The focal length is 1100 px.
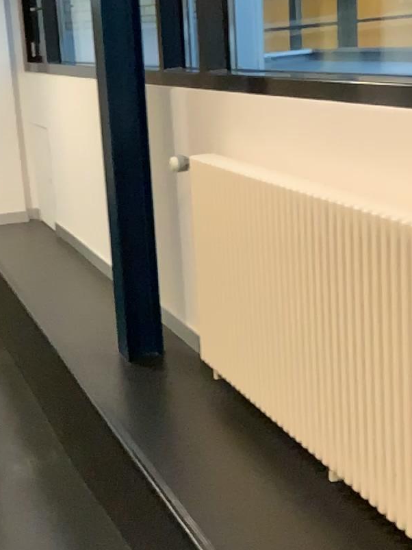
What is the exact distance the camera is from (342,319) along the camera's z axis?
2755 millimetres

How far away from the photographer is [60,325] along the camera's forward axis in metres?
4.80

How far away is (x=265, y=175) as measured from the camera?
3.19 metres

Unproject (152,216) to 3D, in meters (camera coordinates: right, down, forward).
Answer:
(-0.21, -0.23, 4.36)

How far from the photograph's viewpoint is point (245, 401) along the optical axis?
144 inches

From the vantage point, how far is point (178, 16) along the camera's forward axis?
13.2ft

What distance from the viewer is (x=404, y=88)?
2592mm

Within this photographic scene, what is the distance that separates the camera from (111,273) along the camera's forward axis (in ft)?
14.6

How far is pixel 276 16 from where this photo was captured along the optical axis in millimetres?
4343

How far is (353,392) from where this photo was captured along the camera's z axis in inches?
108
